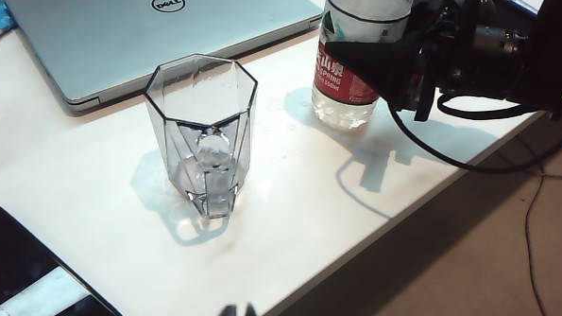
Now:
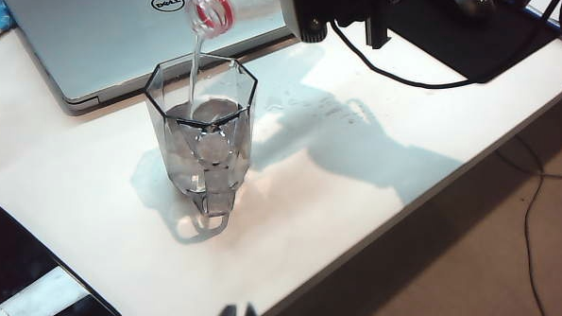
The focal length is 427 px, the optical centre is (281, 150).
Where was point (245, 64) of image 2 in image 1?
[244, 65]
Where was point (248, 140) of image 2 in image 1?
[249, 142]
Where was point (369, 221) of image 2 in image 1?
[369, 223]
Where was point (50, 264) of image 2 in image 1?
[51, 264]
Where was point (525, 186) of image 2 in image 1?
[526, 187]
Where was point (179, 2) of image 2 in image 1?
[180, 2]
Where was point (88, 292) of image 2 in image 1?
[89, 293]
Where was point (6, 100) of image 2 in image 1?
[6, 101]
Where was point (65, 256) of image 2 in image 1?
[66, 257]
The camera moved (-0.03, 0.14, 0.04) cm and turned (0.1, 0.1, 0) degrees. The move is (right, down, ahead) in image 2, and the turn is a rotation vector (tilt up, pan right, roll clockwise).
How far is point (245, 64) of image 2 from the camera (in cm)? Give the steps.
Match in image 1: (244, 65)
Lens distortion: small
Corrected for the turn = (244, 65) rotated by (-0.1, -0.1, 0) degrees = (243, 66)
Shift in x = 243 − 245 = -2 px, too small to triangulate
Depth by eye ≈ 49.1 cm
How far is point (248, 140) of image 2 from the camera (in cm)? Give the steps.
Match in image 1: (249, 142)
Lens distortion: small
Corrected for the turn = (249, 142) rotated by (-0.1, -0.1, 0) degrees = (248, 143)
Shift in y = 143 − 140 = 3 px, too small to triangulate
Depth by eye ≈ 33.1 cm
